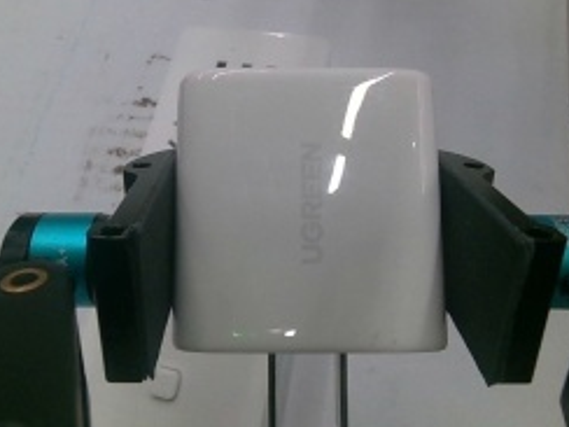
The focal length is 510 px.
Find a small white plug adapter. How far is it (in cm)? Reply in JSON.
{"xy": [308, 248], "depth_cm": 8.8}
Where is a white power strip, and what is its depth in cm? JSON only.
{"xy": [185, 416], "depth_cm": 20.5}
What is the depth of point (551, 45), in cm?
28.9
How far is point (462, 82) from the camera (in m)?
0.286
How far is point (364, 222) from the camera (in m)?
0.087
